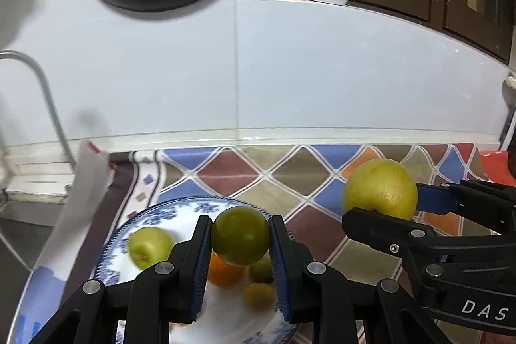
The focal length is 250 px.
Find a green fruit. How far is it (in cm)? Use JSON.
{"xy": [241, 230], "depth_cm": 10.8}
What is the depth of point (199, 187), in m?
0.346
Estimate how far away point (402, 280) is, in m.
0.204
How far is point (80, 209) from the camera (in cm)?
26.4
